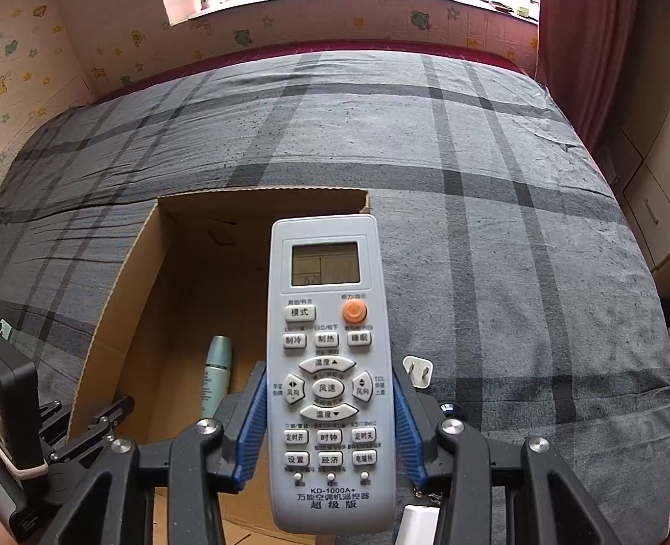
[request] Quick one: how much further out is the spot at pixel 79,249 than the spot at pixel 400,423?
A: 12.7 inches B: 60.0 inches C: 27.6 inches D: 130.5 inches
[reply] A: 12.7 inches
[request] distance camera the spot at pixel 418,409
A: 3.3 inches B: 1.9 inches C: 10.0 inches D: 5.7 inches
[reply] A: 3.3 inches
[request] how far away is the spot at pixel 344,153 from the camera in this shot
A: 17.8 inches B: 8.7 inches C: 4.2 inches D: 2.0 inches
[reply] A: 17.8 inches
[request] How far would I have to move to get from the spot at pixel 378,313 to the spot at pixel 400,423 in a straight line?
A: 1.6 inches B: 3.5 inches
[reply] A: 1.6 inches
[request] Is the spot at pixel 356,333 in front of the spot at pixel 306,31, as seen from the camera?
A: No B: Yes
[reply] B: Yes
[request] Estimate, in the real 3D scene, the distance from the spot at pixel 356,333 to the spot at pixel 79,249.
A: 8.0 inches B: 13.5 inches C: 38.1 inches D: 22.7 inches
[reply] D: 22.7 inches
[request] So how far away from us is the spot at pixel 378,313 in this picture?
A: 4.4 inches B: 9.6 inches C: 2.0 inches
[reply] A: 4.4 inches
